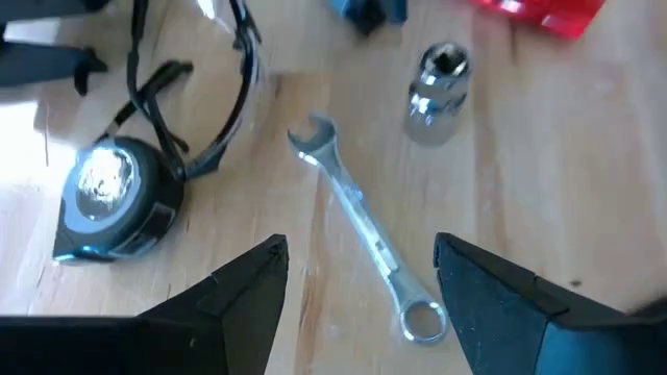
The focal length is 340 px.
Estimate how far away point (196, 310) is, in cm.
5.9
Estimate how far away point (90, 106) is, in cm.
23.2
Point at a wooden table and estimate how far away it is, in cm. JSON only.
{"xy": [584, 156], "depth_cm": 18.1}
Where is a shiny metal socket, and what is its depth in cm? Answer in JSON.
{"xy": [437, 92], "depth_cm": 14.7}
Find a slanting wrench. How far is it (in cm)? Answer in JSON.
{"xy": [362, 228], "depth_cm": 18.0}
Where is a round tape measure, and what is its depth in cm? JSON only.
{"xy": [109, 201], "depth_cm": 16.8}
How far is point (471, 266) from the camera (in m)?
0.083
